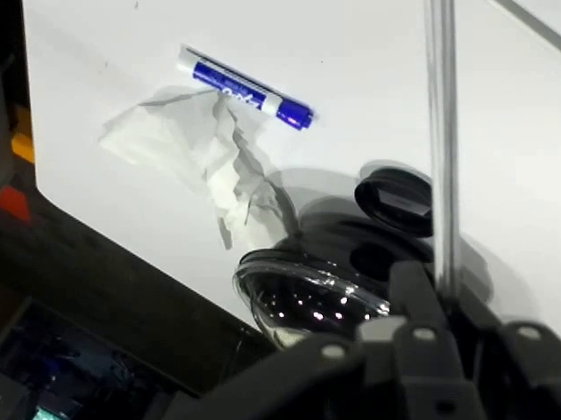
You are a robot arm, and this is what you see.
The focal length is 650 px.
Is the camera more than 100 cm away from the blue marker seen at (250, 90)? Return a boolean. False
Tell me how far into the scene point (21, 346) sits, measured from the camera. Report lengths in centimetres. Measured from the camera, point (21, 346) is 418.0 cm away.
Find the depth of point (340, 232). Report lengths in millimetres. The distance from the camera to point (340, 232) is 604 mm.
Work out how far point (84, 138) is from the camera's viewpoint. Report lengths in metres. The z-distance from the camera to point (84, 138) is 0.806 m.
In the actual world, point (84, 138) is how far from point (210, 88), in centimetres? The Euclidean distance from point (84, 138) to point (210, 88) measures 28.4 cm.
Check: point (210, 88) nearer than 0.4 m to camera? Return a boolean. False
